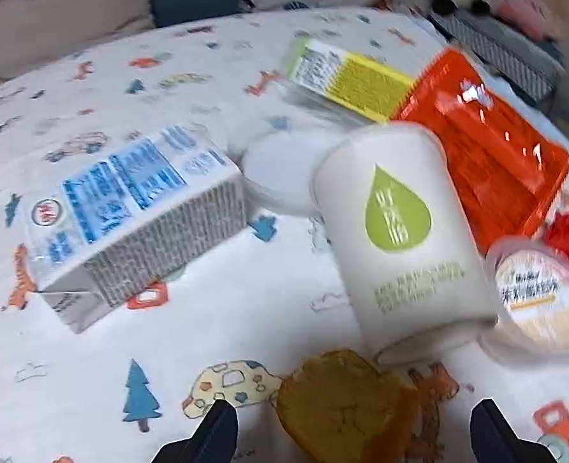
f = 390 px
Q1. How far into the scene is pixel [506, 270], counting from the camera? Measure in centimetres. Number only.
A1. 16.1

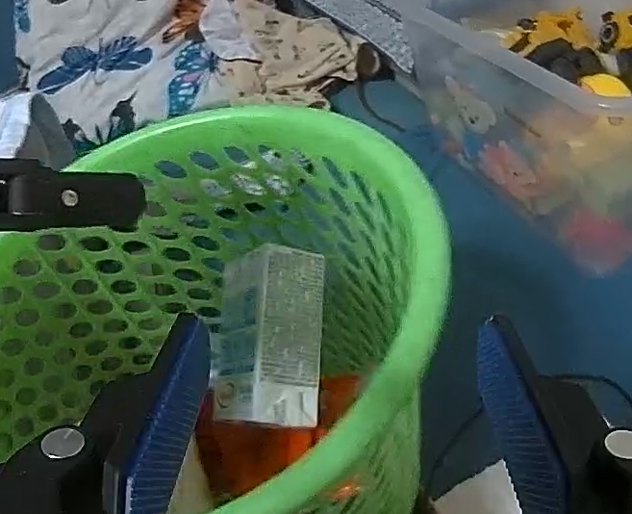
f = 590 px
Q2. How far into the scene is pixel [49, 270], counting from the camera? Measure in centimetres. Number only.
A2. 37.0

